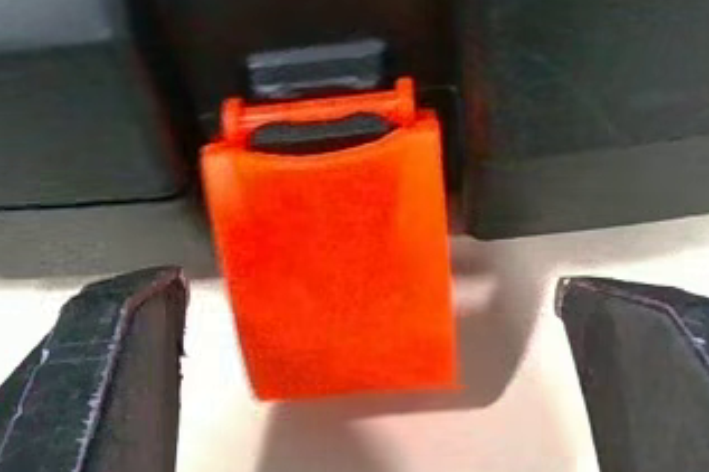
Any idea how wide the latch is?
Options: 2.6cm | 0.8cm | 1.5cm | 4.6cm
2.6cm
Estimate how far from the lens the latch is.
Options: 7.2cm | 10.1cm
10.1cm
